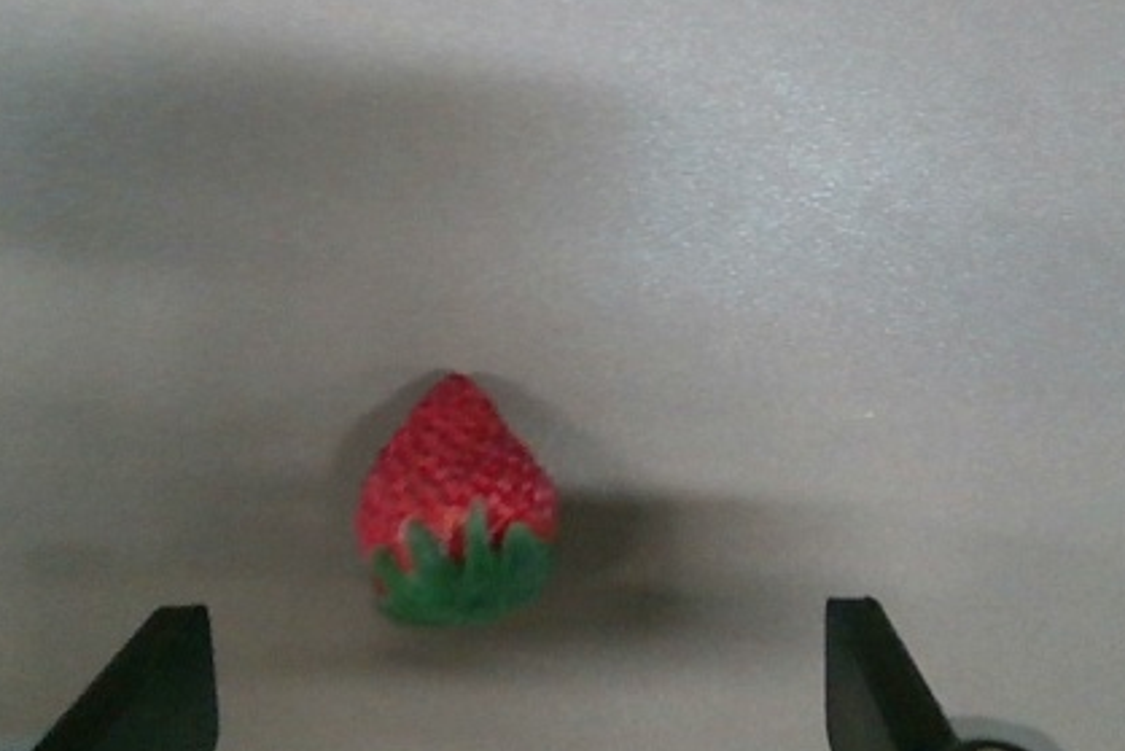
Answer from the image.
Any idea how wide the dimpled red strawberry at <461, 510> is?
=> Roughly 30 mm.
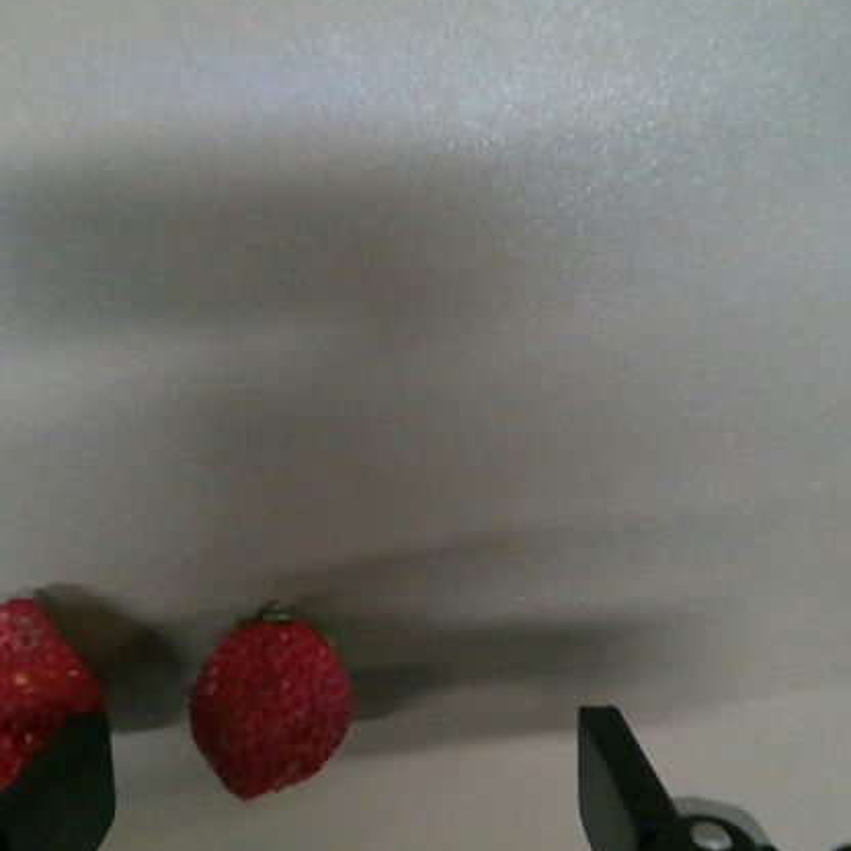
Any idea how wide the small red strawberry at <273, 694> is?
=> Roughly 31 mm.
